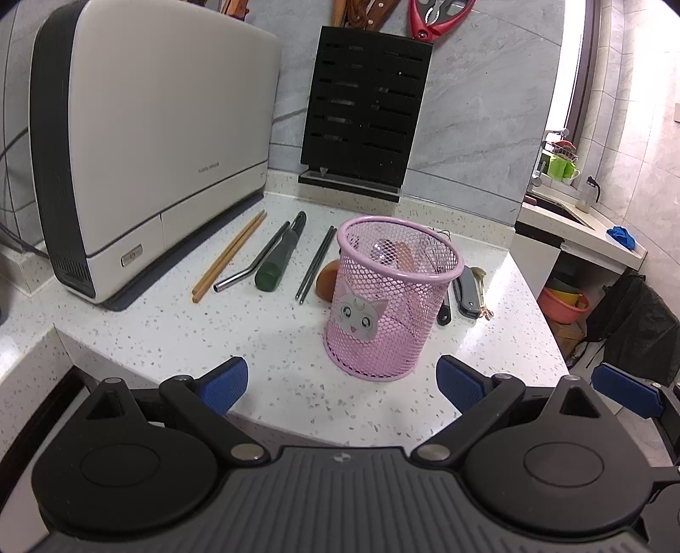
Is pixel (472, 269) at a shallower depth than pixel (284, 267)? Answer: No
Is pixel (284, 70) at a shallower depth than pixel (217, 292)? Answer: No
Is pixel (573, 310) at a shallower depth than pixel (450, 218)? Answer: No
